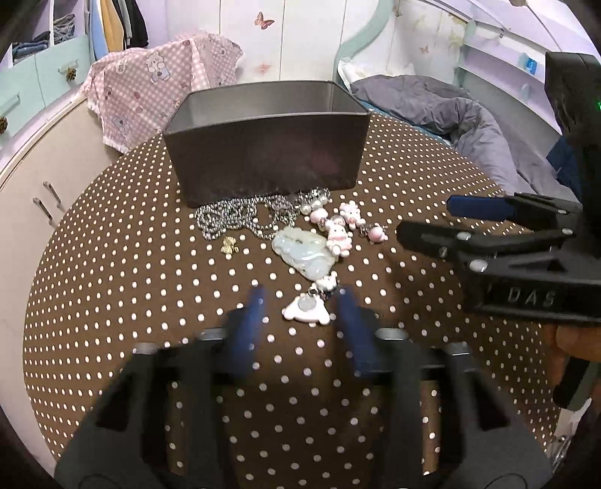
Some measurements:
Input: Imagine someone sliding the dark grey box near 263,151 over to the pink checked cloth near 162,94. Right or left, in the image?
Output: left
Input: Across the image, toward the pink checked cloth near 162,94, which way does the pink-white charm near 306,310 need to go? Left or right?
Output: left
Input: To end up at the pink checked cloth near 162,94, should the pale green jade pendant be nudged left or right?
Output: left
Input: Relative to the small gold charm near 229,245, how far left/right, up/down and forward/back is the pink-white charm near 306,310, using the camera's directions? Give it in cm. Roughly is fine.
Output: right: 5 centimetres, down: 3 centimetres and back: 3 centimetres
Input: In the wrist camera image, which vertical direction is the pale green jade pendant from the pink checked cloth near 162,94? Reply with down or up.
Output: down
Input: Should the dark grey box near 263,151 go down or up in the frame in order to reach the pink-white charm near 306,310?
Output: down
